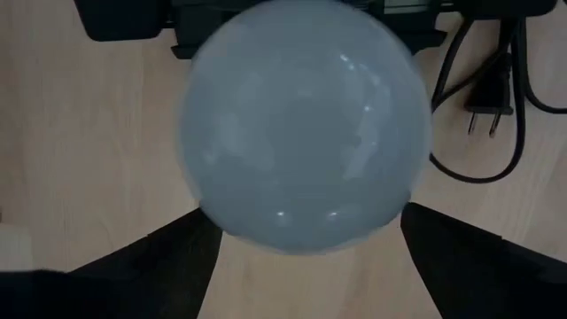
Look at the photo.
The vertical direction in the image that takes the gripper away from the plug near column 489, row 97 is down.
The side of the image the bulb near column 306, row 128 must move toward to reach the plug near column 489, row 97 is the right.
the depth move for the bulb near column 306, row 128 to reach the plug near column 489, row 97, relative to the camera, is farther
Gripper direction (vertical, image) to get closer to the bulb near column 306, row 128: up.
